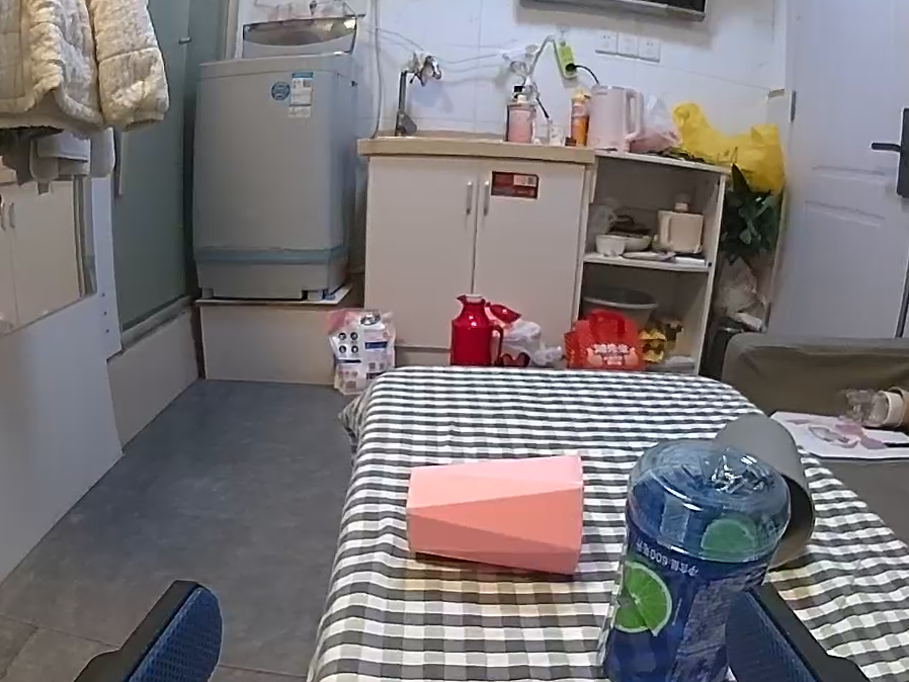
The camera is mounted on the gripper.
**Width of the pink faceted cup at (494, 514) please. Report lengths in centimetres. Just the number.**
5.8

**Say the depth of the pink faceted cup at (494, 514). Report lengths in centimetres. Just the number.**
32.6

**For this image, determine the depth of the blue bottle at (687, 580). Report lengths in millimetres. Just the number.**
225

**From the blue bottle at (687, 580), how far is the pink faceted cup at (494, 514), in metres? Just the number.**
0.124

